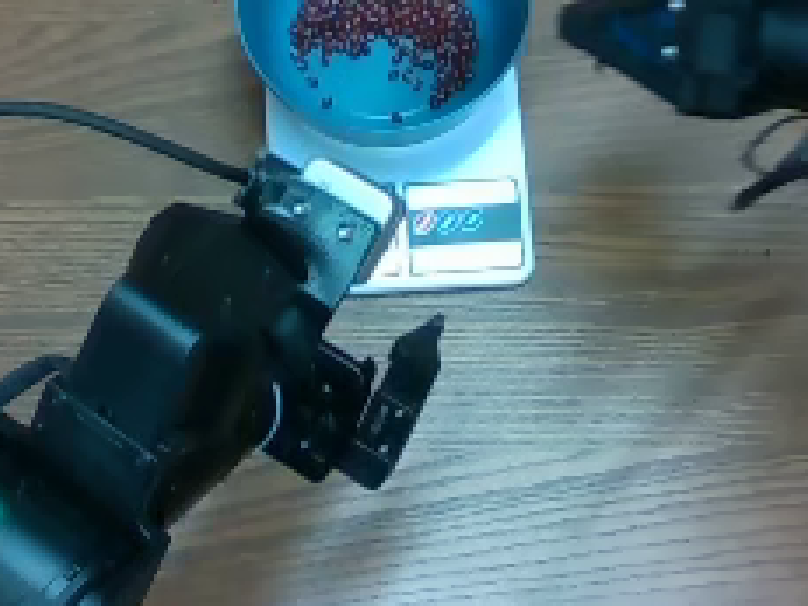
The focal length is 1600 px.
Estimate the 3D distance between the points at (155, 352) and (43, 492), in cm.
6.4
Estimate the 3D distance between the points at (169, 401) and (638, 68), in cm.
32.5
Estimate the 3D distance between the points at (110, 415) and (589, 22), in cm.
34.3
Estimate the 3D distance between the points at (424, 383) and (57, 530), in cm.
19.1
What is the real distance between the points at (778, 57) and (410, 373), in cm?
21.7
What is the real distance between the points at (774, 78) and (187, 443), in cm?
31.4
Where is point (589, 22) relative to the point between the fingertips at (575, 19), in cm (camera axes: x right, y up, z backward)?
0.6, -0.3, 0.9
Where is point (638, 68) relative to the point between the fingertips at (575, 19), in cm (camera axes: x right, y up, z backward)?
2.6, -2.6, 2.4
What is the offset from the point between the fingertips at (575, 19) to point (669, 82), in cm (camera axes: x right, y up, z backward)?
3.9, -3.4, 3.8
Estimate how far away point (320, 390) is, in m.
0.656
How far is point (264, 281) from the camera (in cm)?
55.5
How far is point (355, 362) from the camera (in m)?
0.644
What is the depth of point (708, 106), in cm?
70.3
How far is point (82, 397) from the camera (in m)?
0.545
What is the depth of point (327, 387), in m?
0.653
